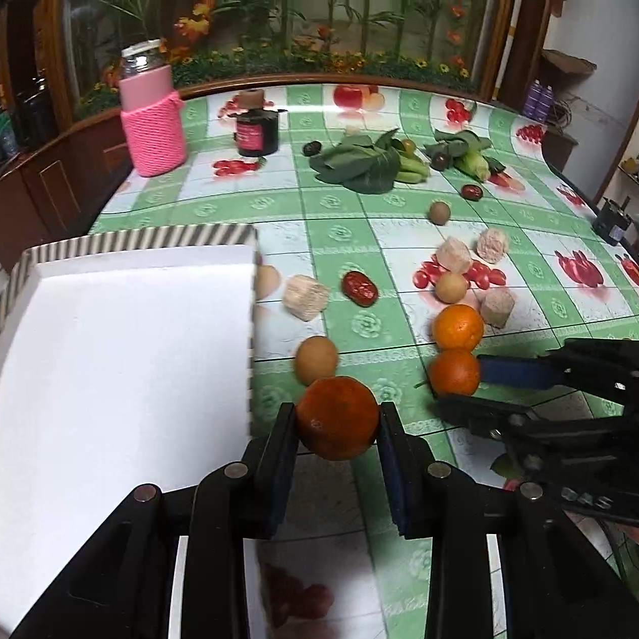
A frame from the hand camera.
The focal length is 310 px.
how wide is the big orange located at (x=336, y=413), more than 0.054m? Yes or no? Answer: no
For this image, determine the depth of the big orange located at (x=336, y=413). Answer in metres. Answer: About 0.104m from the camera.
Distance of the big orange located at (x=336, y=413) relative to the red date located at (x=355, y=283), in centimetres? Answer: I get 12.3cm.
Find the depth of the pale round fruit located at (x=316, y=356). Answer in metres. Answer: 0.168m from the camera.
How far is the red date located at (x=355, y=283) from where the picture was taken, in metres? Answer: 0.210m.
